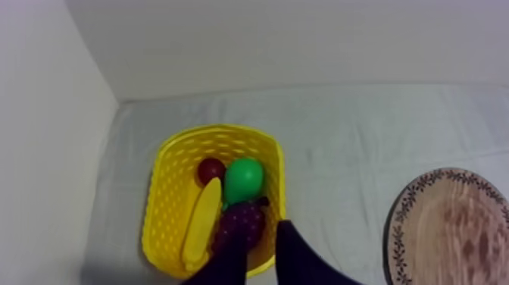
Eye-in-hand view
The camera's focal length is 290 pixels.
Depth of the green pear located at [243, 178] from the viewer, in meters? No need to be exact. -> 0.45 m
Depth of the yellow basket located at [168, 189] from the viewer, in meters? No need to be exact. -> 0.43 m
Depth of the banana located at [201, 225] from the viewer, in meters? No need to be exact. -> 0.44 m
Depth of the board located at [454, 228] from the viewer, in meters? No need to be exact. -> 0.42 m
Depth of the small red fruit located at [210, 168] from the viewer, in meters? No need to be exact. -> 0.48 m
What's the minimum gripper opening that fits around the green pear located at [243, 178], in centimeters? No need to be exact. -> 6 cm
